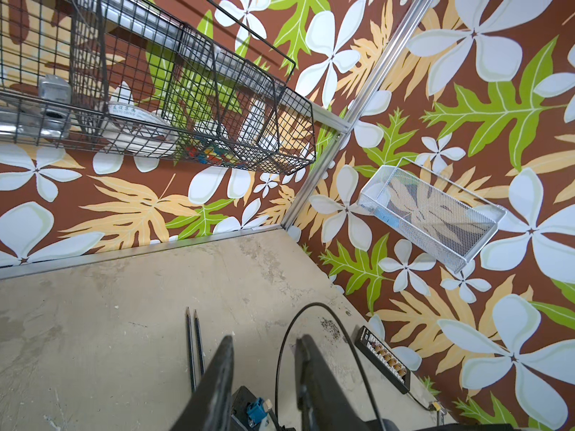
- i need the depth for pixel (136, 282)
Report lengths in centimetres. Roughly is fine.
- 43 cm
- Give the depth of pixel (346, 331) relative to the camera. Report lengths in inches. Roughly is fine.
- 26 in
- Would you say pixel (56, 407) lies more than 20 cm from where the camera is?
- yes
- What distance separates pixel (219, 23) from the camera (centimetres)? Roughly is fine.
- 35 cm
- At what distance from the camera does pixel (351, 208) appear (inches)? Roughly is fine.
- 32 in
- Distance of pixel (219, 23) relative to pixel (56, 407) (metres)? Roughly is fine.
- 0.52 m
